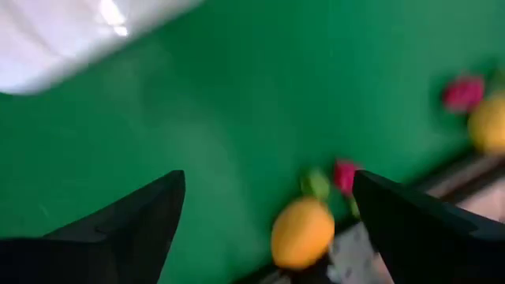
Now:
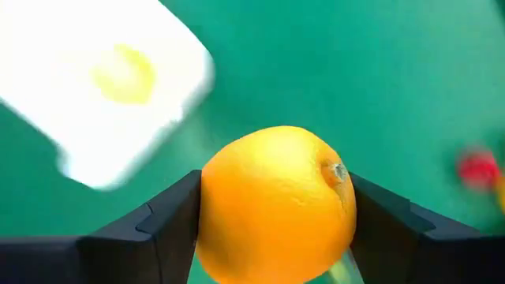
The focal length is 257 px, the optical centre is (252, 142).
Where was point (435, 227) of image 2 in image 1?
on the gripper
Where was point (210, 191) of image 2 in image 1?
moved
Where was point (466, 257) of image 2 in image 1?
on the gripper
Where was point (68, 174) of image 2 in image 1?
out of view
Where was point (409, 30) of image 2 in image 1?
out of view
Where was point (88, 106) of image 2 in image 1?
out of view
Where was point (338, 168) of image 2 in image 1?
moved
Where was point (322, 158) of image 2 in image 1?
moved
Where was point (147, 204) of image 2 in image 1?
on the gripper
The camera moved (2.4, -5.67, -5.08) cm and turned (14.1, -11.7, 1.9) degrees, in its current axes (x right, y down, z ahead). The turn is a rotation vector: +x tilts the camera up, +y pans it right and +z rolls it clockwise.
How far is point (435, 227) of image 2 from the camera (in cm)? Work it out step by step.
Match in image 1: it moves with the camera, so can't triangulate
Estimated depth: about 6.2 cm
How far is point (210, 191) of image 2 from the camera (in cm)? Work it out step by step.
Match in image 1: it moved, so can't triangulate
Estimated depth: about 8.9 cm
